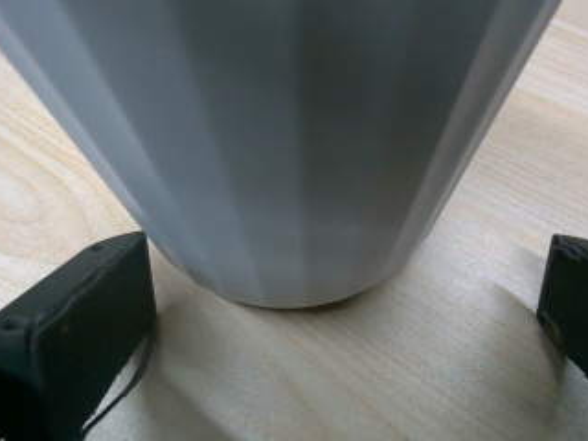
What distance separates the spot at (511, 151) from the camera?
The spot at (511, 151) sits about 4.8 in away.
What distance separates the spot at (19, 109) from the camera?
The spot at (19, 109) sits about 5.5 in away.
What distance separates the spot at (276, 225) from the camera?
The spot at (276, 225) sits about 2.4 in away.
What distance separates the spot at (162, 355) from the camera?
The spot at (162, 355) sits about 3.8 in away.
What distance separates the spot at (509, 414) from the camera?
The spot at (509, 414) sits about 3.4 in away.
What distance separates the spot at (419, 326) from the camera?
The spot at (419, 326) sits about 3.8 in away.
